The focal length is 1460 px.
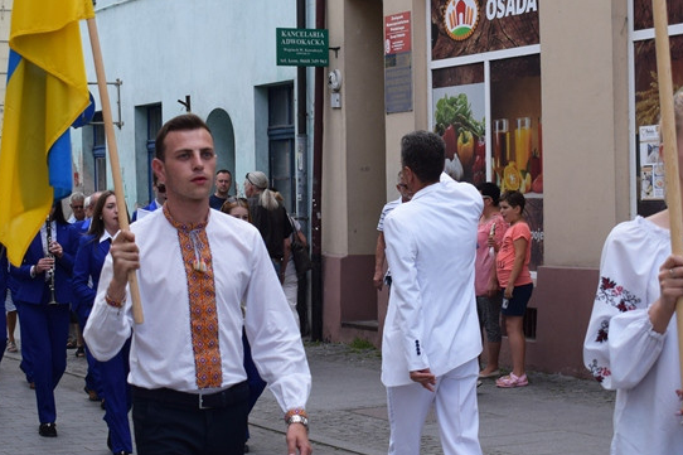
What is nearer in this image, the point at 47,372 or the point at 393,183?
the point at 47,372

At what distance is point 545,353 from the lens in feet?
46.7

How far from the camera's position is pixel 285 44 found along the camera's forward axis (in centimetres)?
1769

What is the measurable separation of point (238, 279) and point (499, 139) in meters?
10.8

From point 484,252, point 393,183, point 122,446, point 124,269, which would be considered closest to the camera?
point 124,269

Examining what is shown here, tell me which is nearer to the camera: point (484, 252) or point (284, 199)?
point (484, 252)

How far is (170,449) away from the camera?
4784 millimetres

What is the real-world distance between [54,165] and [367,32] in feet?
42.4

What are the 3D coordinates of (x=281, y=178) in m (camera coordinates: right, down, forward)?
(-0.83, -0.68, 20.18)

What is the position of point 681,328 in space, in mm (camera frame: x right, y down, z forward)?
(888, 263, 3812)

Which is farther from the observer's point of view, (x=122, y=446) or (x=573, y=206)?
(x=573, y=206)

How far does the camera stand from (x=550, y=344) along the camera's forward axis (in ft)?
46.4

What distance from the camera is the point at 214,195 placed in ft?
56.2

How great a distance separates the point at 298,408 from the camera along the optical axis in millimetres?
4987

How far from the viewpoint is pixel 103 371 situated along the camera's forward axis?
10.2 m

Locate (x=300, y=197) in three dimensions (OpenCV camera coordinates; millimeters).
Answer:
(-542, -401, 19310)

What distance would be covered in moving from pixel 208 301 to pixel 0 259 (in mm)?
6483

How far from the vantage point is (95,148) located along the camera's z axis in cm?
2635

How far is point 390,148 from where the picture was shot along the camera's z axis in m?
17.1

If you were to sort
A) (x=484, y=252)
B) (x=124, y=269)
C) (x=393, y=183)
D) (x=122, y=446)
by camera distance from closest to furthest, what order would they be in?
(x=124, y=269) < (x=122, y=446) < (x=484, y=252) < (x=393, y=183)

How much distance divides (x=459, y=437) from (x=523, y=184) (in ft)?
26.8

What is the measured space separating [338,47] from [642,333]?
1446 cm

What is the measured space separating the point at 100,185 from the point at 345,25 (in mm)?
9748
